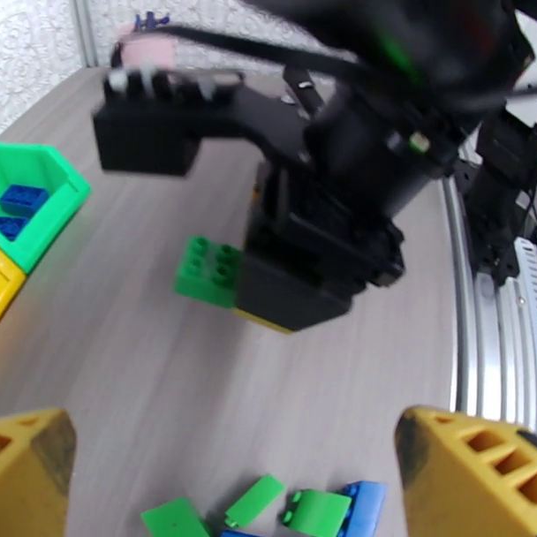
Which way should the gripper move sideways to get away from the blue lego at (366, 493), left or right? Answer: Left
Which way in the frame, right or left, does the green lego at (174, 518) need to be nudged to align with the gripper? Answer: Right
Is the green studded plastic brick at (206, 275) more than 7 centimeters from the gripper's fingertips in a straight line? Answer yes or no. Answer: Yes
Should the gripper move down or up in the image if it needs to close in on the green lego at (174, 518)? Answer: Down
